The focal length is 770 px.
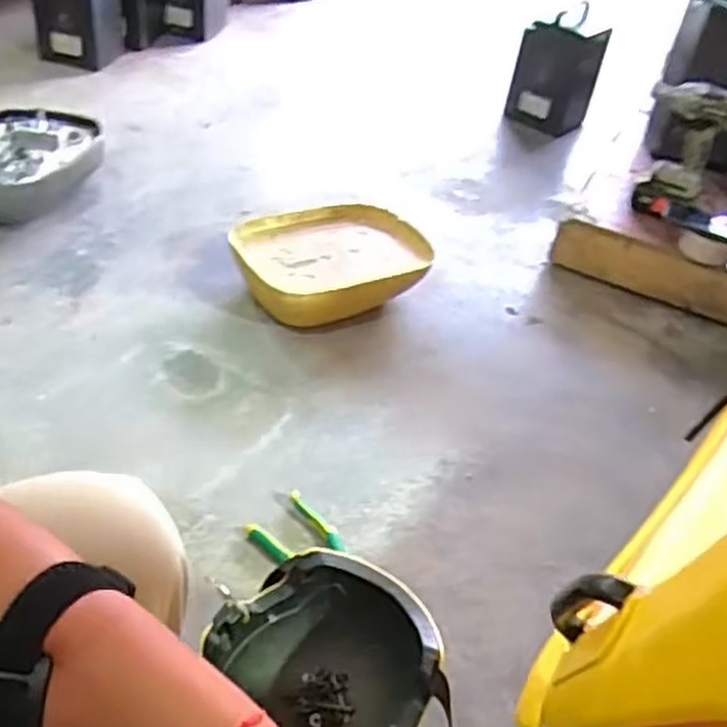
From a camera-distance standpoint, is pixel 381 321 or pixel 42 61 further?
pixel 42 61

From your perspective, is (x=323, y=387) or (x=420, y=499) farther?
(x=323, y=387)

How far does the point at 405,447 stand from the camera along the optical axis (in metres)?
1.139

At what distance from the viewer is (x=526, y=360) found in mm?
1342

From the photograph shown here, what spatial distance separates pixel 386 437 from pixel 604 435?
344mm

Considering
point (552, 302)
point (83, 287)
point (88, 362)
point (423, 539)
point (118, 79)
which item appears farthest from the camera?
point (118, 79)

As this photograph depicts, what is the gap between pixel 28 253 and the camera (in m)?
1.398

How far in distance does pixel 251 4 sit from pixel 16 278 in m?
1.299

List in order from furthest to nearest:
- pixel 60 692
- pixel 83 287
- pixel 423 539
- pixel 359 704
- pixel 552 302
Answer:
1. pixel 552 302
2. pixel 83 287
3. pixel 423 539
4. pixel 359 704
5. pixel 60 692

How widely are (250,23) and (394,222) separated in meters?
1.011

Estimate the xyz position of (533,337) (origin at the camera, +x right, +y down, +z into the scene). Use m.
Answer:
(0.300, -0.047, 1.391)

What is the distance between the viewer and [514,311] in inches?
56.17

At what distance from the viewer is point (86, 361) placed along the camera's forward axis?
1.175 metres

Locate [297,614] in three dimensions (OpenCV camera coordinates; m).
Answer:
(-0.071, 0.266, 0.825)

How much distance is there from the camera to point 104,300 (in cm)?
127.7

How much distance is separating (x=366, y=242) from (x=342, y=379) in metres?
0.279

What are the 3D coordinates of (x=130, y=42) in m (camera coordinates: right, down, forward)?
(-0.590, -0.813, 1.913)

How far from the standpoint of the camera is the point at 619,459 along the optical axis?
1170 mm

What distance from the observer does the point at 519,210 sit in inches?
64.99

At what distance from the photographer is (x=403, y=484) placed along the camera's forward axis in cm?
108.4

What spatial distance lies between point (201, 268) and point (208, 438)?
1.380ft

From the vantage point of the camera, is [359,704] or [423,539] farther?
[423,539]

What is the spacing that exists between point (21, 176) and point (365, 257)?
650 mm
